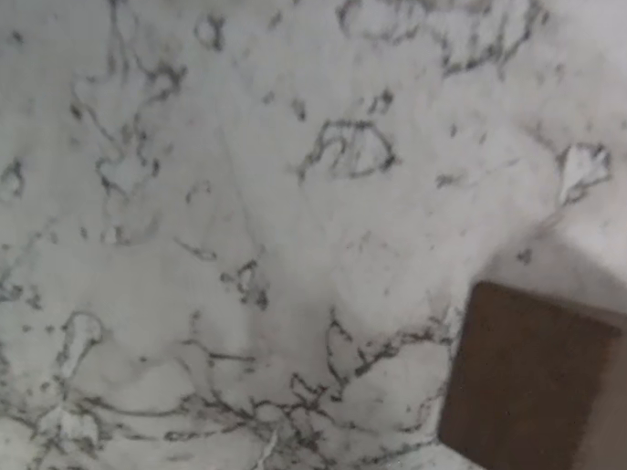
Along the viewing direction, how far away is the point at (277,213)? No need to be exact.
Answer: 11 cm
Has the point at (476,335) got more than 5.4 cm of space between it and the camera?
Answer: yes
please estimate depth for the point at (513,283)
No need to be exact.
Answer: 11 cm
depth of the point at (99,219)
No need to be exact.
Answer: 11 cm
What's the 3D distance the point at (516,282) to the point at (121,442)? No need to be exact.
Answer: 8 cm
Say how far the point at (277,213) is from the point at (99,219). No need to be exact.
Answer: 3 cm
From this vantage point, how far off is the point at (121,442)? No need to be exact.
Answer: 12 cm
